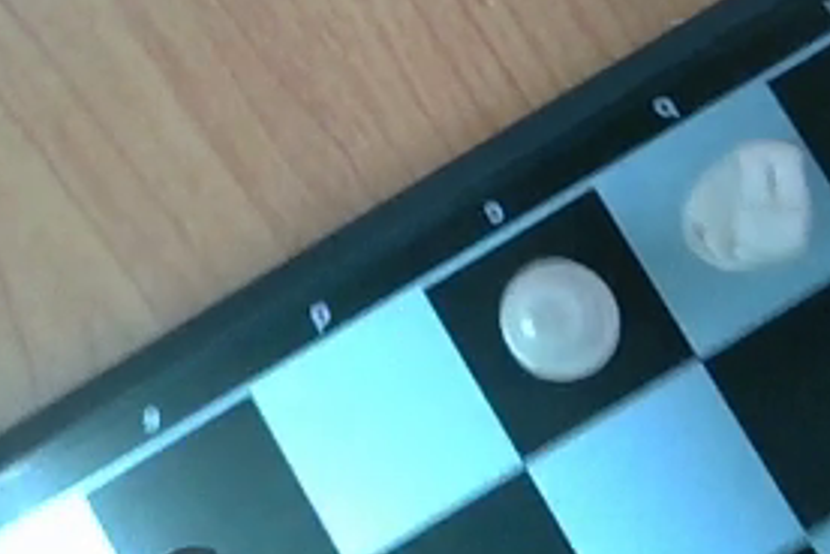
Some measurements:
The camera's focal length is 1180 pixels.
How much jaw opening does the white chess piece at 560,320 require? 0.7 inches.
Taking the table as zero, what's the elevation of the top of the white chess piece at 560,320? 0.9 inches.
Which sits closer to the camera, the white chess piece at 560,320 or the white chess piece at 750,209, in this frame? The white chess piece at 750,209.
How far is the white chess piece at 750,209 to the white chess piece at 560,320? 1.7 inches.
